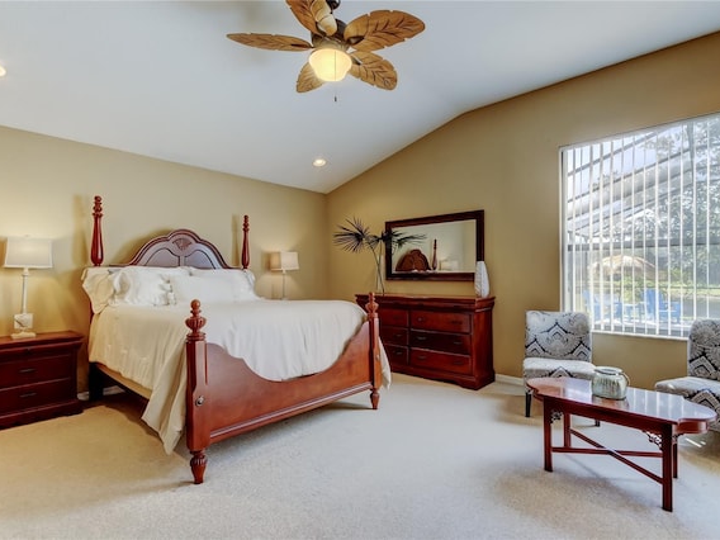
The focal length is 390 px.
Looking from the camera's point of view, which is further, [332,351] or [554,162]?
[554,162]

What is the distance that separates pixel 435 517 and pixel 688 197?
3.13m

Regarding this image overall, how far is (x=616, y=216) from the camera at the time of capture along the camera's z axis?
3.46 metres

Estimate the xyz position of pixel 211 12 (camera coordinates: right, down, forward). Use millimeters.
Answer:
(-1001, -1737, 2676)

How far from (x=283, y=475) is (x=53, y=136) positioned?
11.8 ft

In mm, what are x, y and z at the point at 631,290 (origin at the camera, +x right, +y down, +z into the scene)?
(2403, 186, 3383)

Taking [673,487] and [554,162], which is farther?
[554,162]

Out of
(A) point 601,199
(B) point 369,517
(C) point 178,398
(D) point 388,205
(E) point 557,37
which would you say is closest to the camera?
(B) point 369,517

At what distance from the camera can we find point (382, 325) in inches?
182

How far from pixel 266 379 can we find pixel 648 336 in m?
3.15

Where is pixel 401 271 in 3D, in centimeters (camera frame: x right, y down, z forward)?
(54, 3, 508)

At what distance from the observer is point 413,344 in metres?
4.36

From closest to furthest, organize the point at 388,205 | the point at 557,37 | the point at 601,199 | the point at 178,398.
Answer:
1. the point at 178,398
2. the point at 557,37
3. the point at 601,199
4. the point at 388,205

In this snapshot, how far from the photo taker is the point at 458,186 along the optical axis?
4.54 metres

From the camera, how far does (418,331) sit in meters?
4.31

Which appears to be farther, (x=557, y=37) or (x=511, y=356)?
(x=511, y=356)

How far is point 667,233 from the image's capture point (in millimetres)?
3173

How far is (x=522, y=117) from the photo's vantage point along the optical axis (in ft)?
13.2

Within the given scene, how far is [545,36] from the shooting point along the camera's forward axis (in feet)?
9.74

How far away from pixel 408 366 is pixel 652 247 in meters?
2.58

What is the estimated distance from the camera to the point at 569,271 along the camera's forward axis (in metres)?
3.76

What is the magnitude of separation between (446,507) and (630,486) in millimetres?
1040

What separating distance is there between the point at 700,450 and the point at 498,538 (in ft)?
5.83
